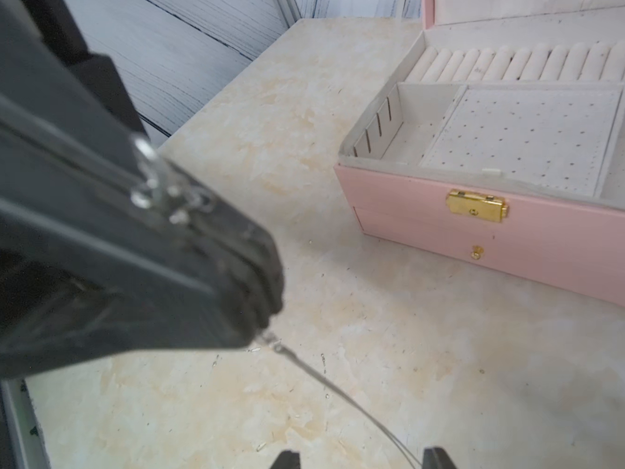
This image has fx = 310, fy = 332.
The side offset from the fingertips to the pale pink rectangular jewelry box @ [593, 249] works out to 5 inches to the right.
Depth-wise, along the approach, the pale pink rectangular jewelry box @ [593, 249] lies in front of the fingers by 4 inches.
